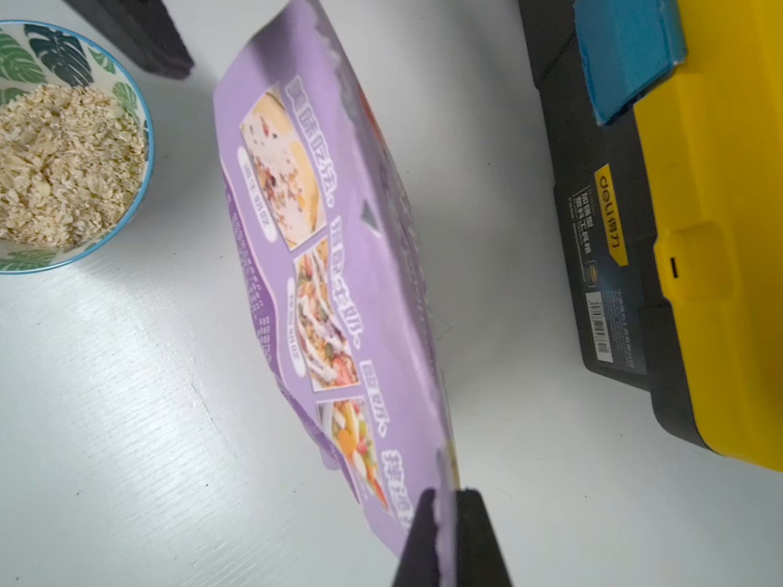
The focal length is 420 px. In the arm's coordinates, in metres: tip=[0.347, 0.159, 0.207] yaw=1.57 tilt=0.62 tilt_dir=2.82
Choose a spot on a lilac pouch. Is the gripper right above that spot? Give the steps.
Lilac pouch: pixel (318, 204)
Spot straight below the gripper: (384, 388)
Offset right in the picture ≈ -0.033 m
Offset up in the picture ≈ 0.069 m
Picture right, in the arm's axes = (cos(yaw), sin(yaw)) = (cos(1.57), sin(1.57)) = (0.001, 1.000)
Picture up, in the arm's axes = (-sin(yaw), cos(yaw)) = (-1.000, 0.001)
Move = offset right × picture right + offset up × picture up = -0.033 × (0.001, 1.000) + 0.069 × (-1.000, 0.001) = (-0.069, -0.033) m
Goal = tip + move = (0.347, 0.159) + (-0.069, -0.033) = (0.278, 0.126) m
Length of the move = √((-0.069)² + (-0.033)²) = 0.076 m
Lined up (within 0.02 m)? 0.076 ≥ 0.02, so no
